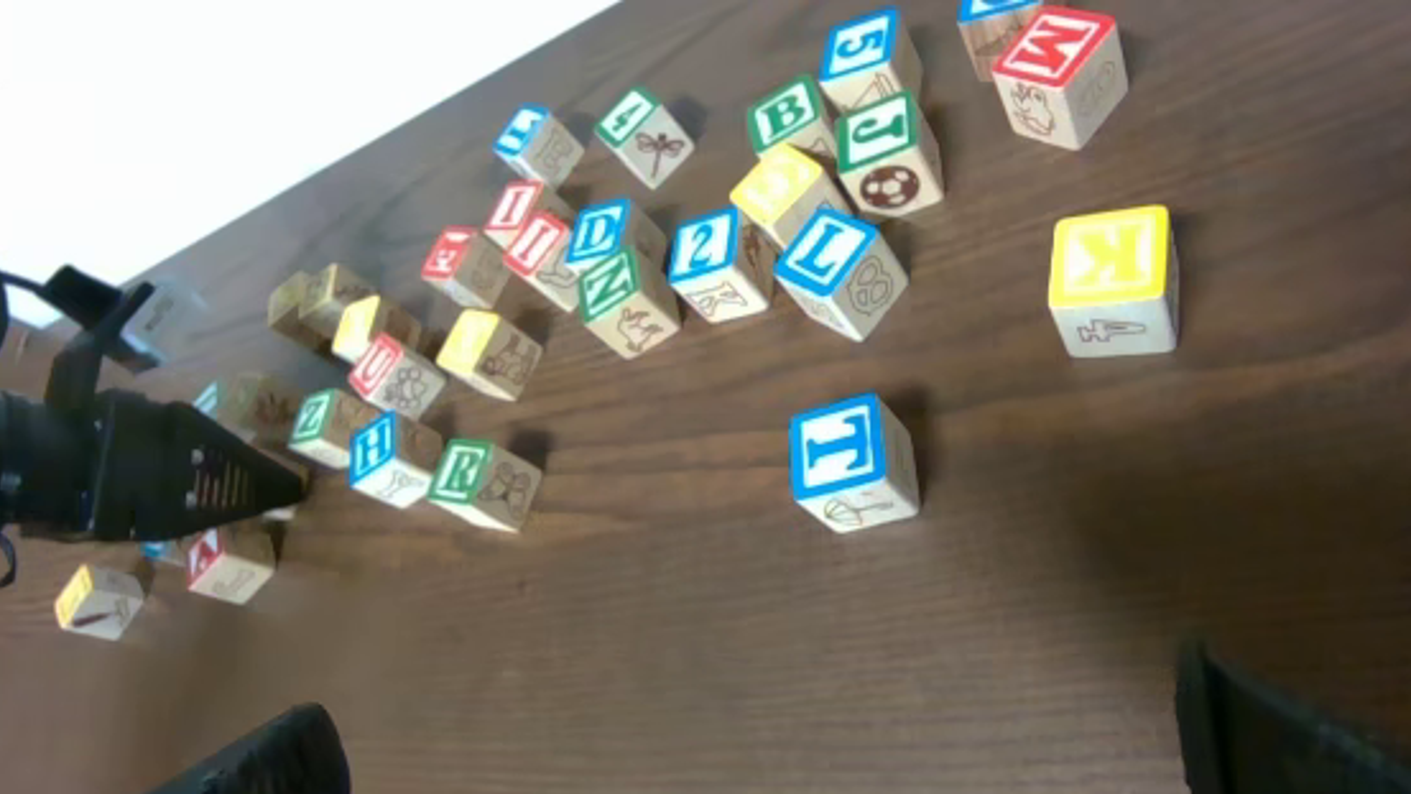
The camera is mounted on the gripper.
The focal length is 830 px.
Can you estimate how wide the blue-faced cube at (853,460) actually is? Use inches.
1.5

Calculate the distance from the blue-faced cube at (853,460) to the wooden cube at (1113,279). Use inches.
3.4

